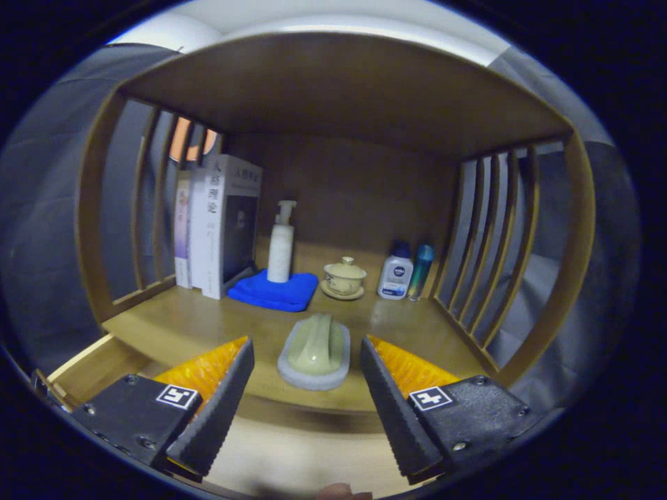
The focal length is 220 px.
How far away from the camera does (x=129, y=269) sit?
0.684 metres

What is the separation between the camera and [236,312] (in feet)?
1.007

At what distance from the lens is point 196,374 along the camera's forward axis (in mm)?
79

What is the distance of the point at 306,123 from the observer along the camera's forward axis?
0.340 m

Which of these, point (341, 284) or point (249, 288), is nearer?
point (249, 288)

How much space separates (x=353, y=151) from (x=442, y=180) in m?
0.205

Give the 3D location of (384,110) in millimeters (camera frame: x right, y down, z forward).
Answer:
(78, -226, 251)

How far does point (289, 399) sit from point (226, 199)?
0.321m

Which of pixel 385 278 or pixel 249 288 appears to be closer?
pixel 249 288

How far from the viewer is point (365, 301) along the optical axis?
1.411 ft

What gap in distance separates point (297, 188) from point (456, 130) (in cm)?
34.0

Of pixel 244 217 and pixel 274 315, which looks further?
pixel 244 217

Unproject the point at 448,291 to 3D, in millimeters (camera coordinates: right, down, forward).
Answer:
(251, 100, 430)

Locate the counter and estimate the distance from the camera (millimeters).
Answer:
(174, 326), 227 millimeters

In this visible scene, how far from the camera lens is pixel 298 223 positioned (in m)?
0.468

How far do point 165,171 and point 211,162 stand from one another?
0.084 meters

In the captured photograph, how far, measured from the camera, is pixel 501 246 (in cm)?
25.5

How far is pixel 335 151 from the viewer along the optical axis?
426 millimetres

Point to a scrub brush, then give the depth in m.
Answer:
(315, 353), 0.191 m
